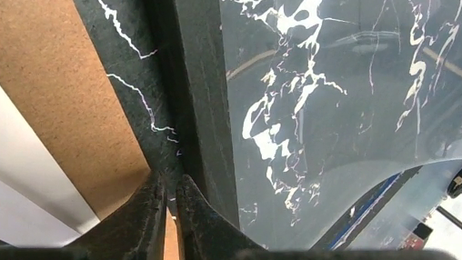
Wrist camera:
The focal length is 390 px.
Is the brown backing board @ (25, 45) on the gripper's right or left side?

Going by the photo, left.

